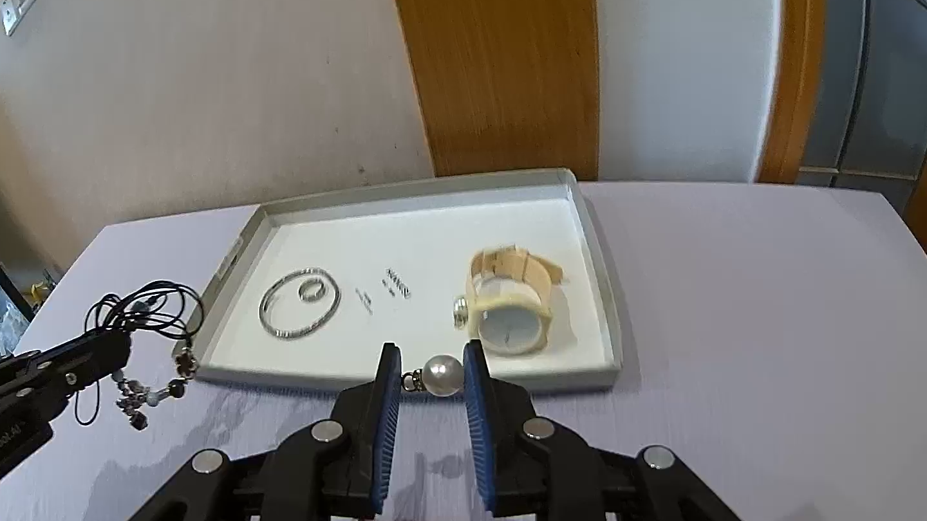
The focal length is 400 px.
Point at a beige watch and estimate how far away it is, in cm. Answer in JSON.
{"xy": [514, 323], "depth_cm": 21.4}
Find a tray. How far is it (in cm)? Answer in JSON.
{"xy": [424, 229], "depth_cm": 33.4}
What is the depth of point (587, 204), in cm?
32.2
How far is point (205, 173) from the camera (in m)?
0.45
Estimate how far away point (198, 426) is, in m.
0.22
